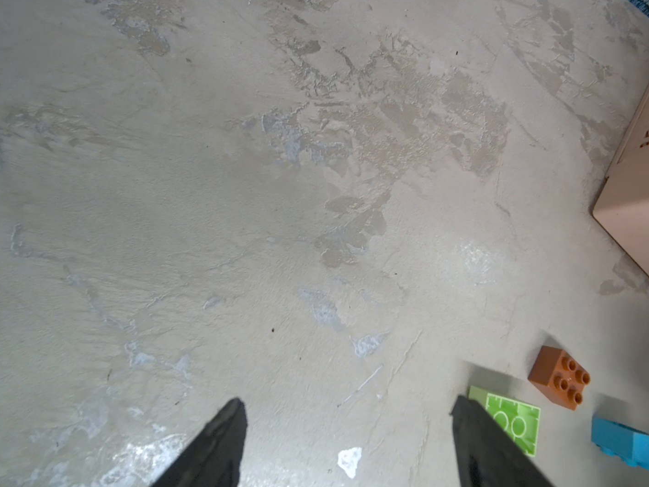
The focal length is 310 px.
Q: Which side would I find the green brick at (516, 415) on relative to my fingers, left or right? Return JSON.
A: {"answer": "right"}
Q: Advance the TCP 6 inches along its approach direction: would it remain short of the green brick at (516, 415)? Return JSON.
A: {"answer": false}
